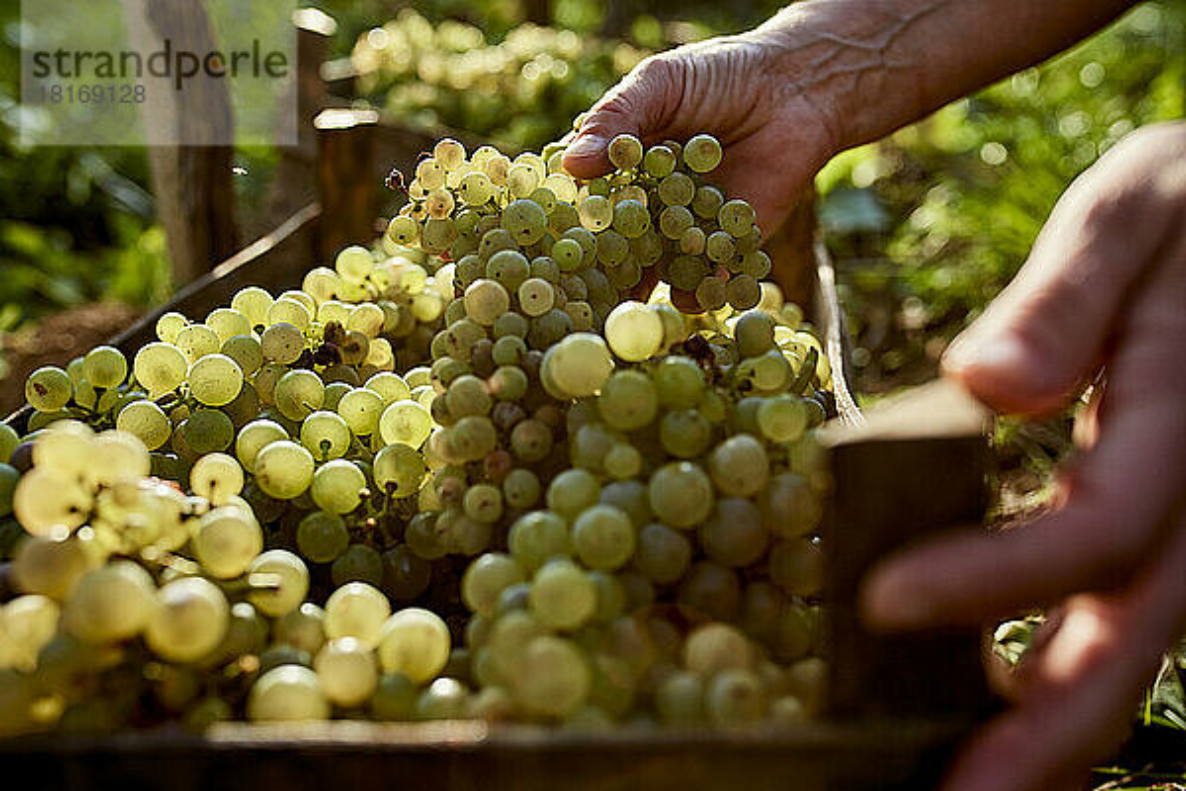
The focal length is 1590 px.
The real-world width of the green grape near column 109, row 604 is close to 1.5 cm.
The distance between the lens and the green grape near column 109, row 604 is 23.9 cm.
